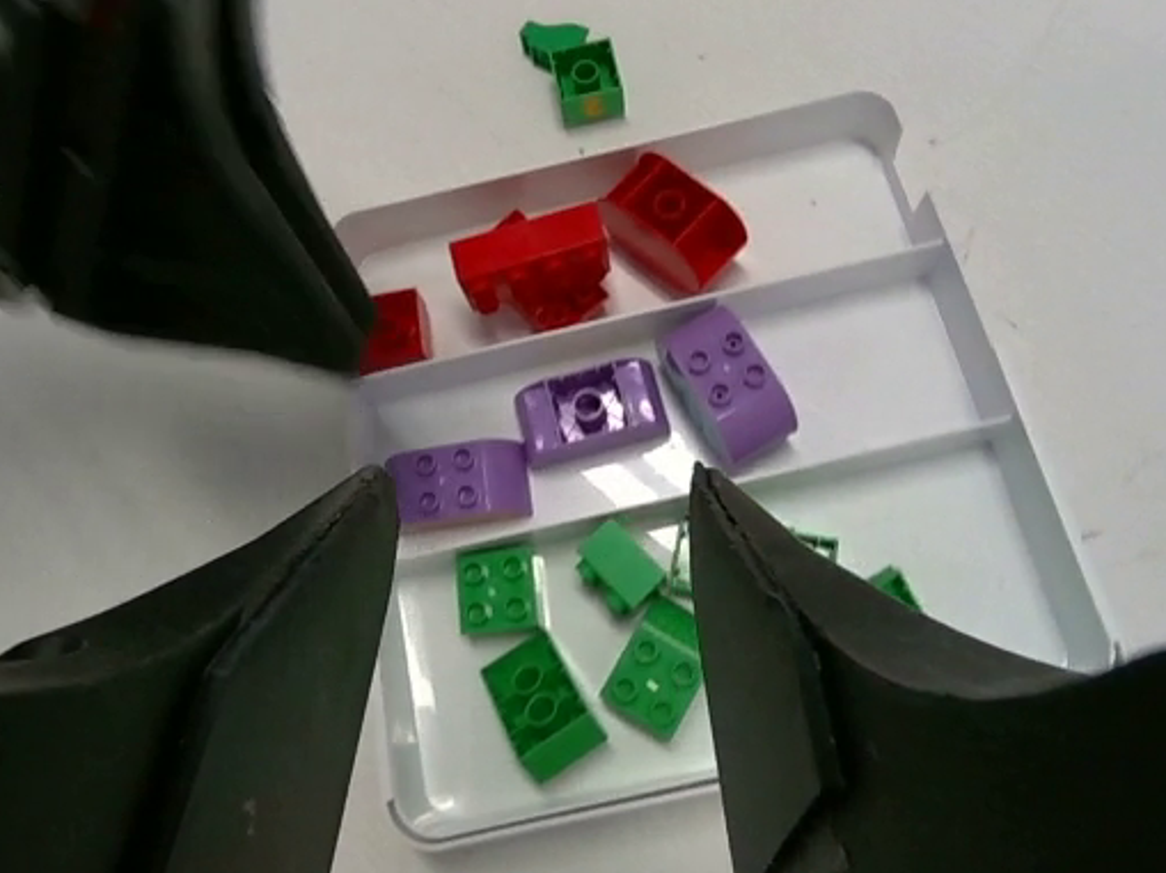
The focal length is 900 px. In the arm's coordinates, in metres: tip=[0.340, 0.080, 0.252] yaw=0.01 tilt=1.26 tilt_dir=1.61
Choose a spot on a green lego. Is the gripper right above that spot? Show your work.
Green lego: pixel (550, 729)
Spot straight below the gripper: (615, 637)
Offset right in the image ≈ -0.023 m
Offset up in the image ≈ -0.036 m
Image right, in the arm's axes = (cos(yaw), sin(yaw)) = (cos(0.01), sin(0.01)) = (1.000, 0.010)
Image up, in the arm's axes = (-sin(yaw), cos(yaw)) = (-0.010, 1.000)
Move = offset right × image right + offset up × image up = -0.023 × (1.000, 0.010) + (-0.036) × (-0.010, 1.000) = (-0.023, -0.036) m
Goal = tip + move = (0.340, 0.080) + (-0.023, -0.036) = (0.317, 0.044) m
Distance to move = √((-0.023)² + (-0.036)²) = 0.043 m
Lined up (within 0.02 m)? 0.043 ≥ 0.02, so no
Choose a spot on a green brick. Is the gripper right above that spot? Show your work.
Green brick: pixel (617, 569)
Spot straight below the gripper: (615, 637)
Offset right in the image ≈ 0.002 m
Offset up in the image ≈ 0.023 m
Image right, in the arm's axes = (cos(yaw), sin(yaw)) = (cos(0.01), sin(0.01)) = (1.000, 0.010)
Image up, in the arm's axes = (-sin(yaw), cos(yaw)) = (-0.010, 1.000)
Move = offset right × image right + offset up × image up = 0.002 × (1.000, 0.010) + 0.023 × (-0.010, 1.000) = (0.002, 0.023) m
Goal = tip + move = (0.340, 0.080) + (0.002, 0.023) = (0.342, 0.103) m
Distance to move = √(0.002² + 0.023²) = 0.023 m
Lined up (within 0.02 m)? 0.023 ≥ 0.02, so no
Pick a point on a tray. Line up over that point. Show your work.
Tray: pixel (908, 461)
Spot straight below the gripper: (615, 637)
Offset right in the image ≈ 0.125 m
Offset up in the image ≈ 0.072 m
Image right, in the arm's axes = (cos(yaw), sin(yaw)) = (cos(0.01), sin(0.01)) = (1.000, 0.010)
Image up, in the arm's axes = (-sin(yaw), cos(yaw)) = (-0.010, 1.000)
Move = offset right × image right + offset up × image up = 0.125 × (1.000, 0.010) + 0.072 × (-0.010, 1.000) = (0.124, 0.073) m
Goal = tip + move = (0.340, 0.080) + (0.124, 0.073) = (0.464, 0.153) m
Distance to move = √(0.124² + 0.073²) = 0.144 m
Lined up already (within 0.02 m)? 0.144 ≥ 0.02, so no
